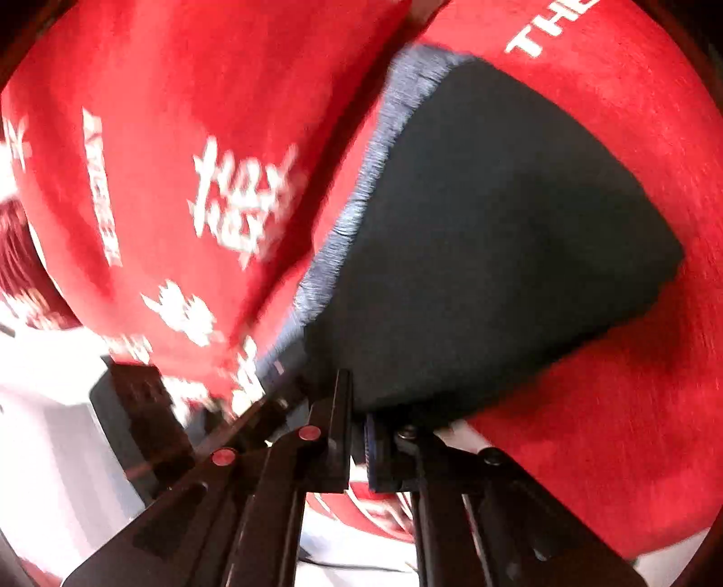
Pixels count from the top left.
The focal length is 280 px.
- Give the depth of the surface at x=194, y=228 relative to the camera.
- Somewhere near 314 millimetres.
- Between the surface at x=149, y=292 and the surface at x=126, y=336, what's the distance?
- About 329 millimetres apart.
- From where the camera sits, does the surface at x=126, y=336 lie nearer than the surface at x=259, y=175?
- no
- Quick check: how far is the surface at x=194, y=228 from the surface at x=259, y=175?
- It comes to 133 millimetres.
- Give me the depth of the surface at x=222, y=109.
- That's 185 millimetres.
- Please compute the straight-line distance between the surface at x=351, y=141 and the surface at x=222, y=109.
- They're about 134 millimetres apart.
